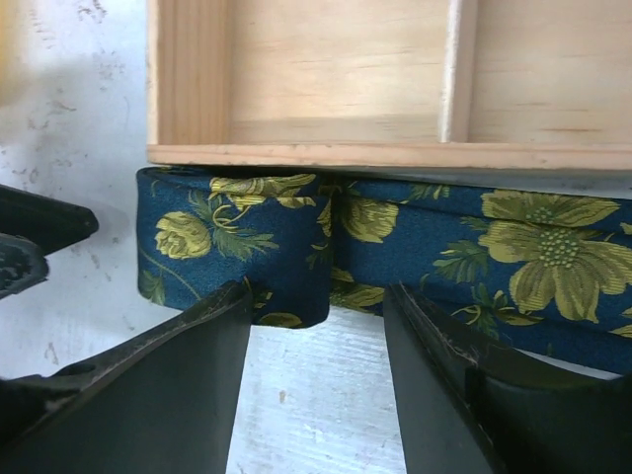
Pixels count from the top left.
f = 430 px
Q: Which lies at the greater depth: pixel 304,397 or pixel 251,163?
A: pixel 304,397
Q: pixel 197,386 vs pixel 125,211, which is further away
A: pixel 125,211
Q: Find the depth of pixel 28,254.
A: approx. 5.3 inches
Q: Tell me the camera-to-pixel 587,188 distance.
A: approx. 5.9 inches
